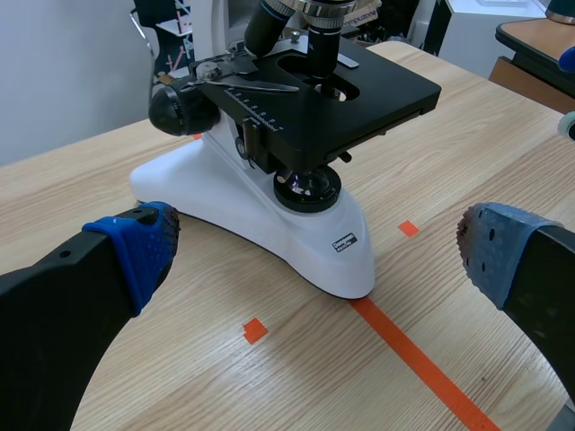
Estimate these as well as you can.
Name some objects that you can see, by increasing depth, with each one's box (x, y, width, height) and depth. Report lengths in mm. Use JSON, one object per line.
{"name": "white and black microscope", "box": [130, 0, 311, 299], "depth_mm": 260}
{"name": "orange tape strip", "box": [349, 298, 151, 133], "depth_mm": 296}
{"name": "orange tape strip", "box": [243, 318, 26, 27], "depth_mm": 326}
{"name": "orange tape square", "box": [398, 220, 22, 17], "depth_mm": 418}
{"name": "white cabinet", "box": [423, 0, 123, 77], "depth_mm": 1621}

